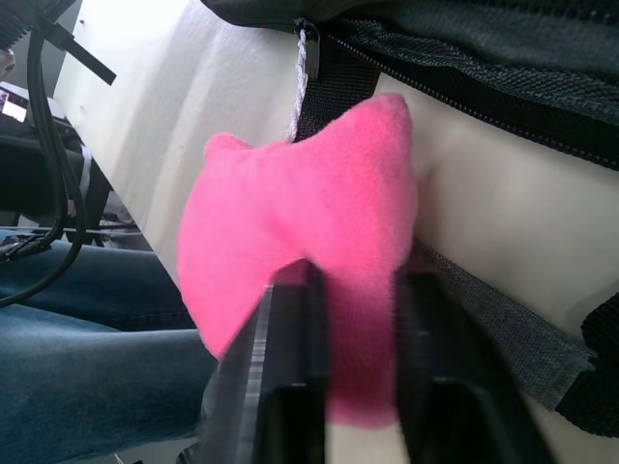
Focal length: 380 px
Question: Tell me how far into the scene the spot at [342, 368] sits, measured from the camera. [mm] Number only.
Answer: 81

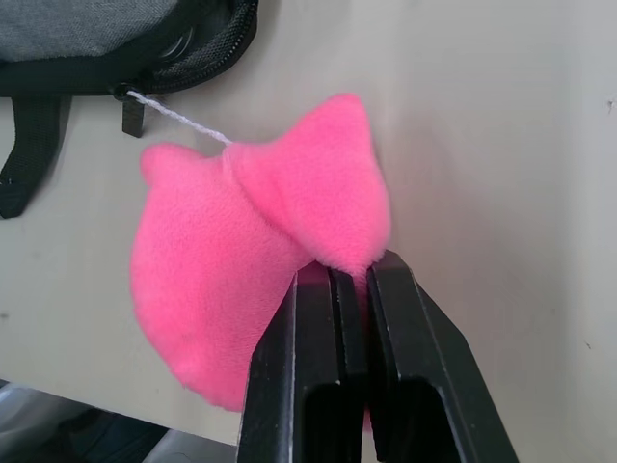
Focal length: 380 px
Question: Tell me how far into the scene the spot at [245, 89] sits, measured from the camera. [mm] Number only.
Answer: 143

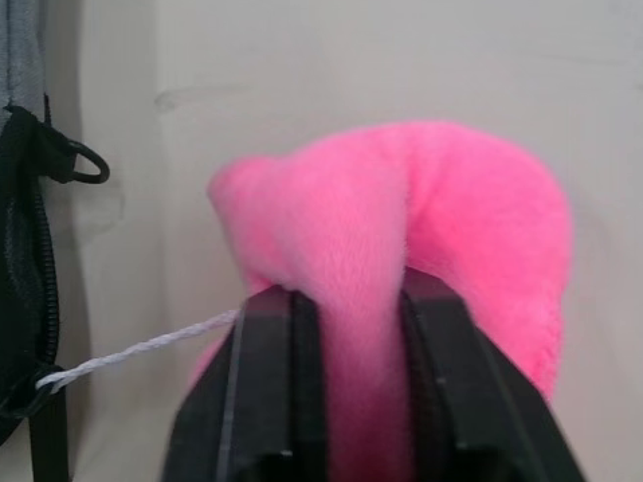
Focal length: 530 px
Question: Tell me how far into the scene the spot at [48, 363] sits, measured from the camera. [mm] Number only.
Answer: 111

